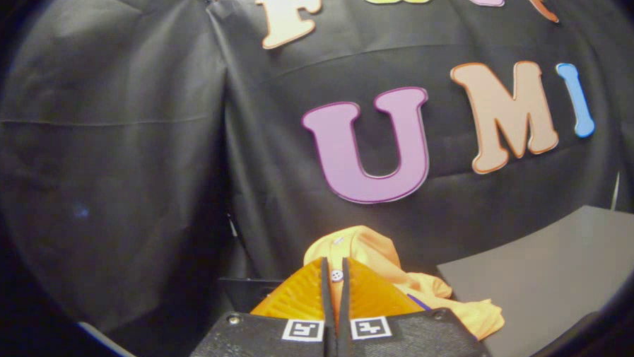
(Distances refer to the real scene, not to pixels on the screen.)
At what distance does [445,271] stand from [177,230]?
48.1cm

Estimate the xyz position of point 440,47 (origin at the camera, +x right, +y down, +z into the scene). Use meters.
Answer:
(0.315, -0.387, 0.446)

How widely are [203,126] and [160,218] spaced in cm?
26.9

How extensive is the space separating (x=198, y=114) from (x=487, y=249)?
0.85 meters

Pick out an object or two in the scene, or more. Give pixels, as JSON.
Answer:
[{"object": "orange garment", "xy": [375, 258]}]

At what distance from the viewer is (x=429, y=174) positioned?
1.669 ft

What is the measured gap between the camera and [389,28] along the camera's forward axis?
0.47 m

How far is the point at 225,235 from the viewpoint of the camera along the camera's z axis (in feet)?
1.76

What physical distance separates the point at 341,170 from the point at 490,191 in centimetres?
39.5

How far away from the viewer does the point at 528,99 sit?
38.7cm

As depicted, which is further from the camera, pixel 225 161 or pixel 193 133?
pixel 225 161

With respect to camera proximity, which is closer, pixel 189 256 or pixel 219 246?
pixel 189 256

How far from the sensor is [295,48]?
54.2 cm

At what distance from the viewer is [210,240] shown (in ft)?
1.57

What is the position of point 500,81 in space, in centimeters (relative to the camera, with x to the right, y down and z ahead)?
(47.0, -27.9, 40.5)

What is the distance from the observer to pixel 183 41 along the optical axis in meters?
0.43

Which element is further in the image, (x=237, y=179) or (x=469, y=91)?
(x=237, y=179)

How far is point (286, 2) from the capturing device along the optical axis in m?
0.52
